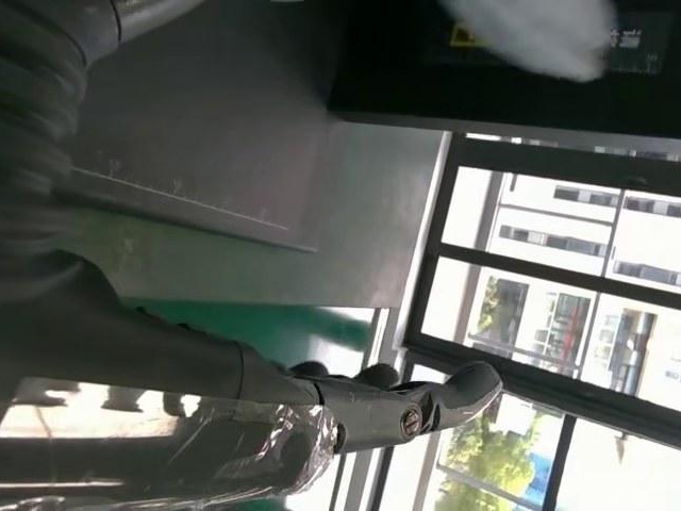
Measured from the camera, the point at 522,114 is 37 centimetres away.
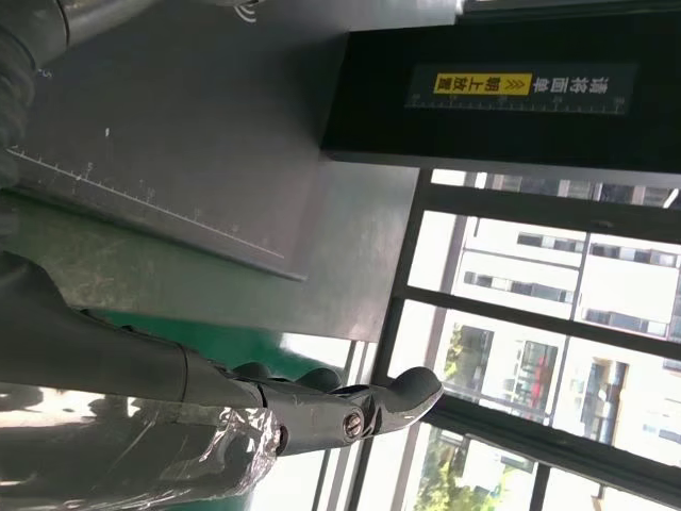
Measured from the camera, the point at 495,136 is 43 centimetres away.
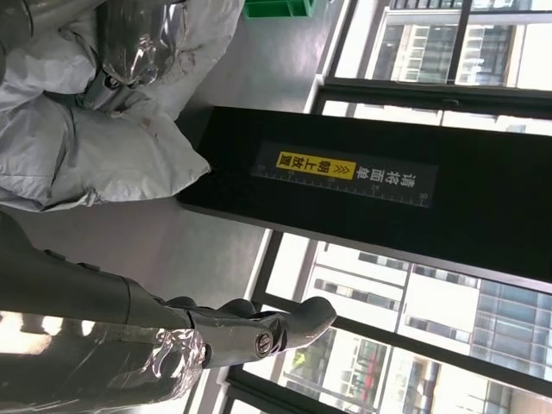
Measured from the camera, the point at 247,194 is 44 centimetres away.
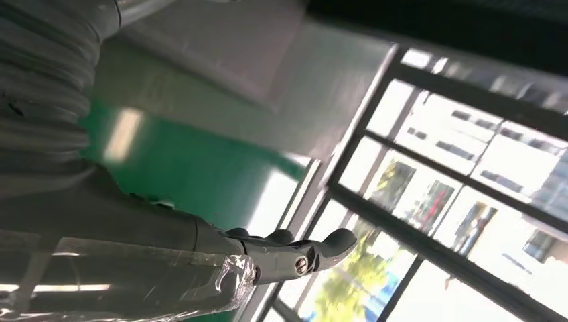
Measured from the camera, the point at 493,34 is 28 centimetres away.
